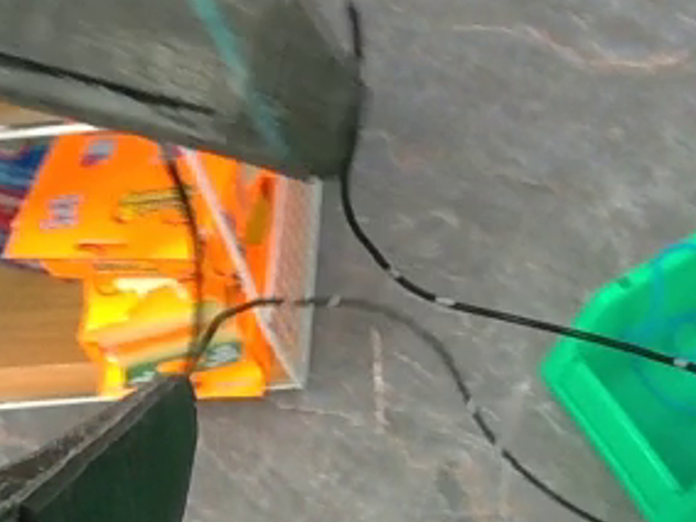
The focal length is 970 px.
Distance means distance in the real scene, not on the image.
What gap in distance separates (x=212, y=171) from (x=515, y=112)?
261mm

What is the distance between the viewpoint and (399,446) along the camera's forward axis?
565 millimetres

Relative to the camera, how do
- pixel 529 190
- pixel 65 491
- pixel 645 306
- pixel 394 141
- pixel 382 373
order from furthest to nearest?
pixel 394 141 → pixel 529 190 → pixel 382 373 → pixel 645 306 → pixel 65 491

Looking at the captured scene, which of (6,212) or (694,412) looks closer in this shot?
(694,412)

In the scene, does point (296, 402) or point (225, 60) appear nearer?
point (225, 60)

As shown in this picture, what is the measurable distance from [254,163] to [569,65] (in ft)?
2.05

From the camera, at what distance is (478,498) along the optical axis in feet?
1.77

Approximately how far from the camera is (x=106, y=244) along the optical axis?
491 millimetres

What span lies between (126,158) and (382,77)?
258 mm

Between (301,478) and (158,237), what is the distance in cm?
17.3

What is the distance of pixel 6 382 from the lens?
629mm

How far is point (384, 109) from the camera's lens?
0.71m

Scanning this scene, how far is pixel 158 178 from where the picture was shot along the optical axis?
51.0 cm

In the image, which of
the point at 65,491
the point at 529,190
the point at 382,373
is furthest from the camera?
the point at 529,190

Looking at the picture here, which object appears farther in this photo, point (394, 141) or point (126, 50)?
point (394, 141)

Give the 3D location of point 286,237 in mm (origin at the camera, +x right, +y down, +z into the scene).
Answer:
(-35, -14, 589)

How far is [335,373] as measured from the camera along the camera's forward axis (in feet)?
1.97

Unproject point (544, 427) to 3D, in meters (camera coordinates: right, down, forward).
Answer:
(0.116, 0.098, 0.554)

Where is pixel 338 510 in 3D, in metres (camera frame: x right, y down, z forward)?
(-0.005, 0.143, 0.552)

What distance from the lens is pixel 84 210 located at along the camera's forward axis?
506 mm

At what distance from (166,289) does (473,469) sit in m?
0.20

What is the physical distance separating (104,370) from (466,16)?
375 mm

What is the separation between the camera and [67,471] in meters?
0.11
